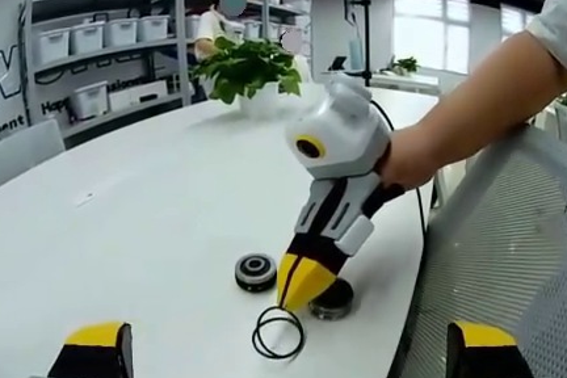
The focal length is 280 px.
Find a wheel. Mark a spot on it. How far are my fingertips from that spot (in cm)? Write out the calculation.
Where the fingertips would meet: at (310, 330), depth ≈ 11.6 cm
Wheel: at (253, 269), depth ≈ 26.3 cm
Forward = object depth - fingertip depth = 26.3 - 11.6 = 14.7 cm
Right of the fingertips ≈ -5.1 cm
Down from the fingertips ≈ 0.9 cm
Total distance = √(forward² + right² + down²) = √(14.7² + (-5.1)² + 0.9²) = 15.6 cm
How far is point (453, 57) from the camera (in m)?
4.185
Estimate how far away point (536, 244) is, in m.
0.165
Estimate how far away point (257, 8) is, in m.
3.095
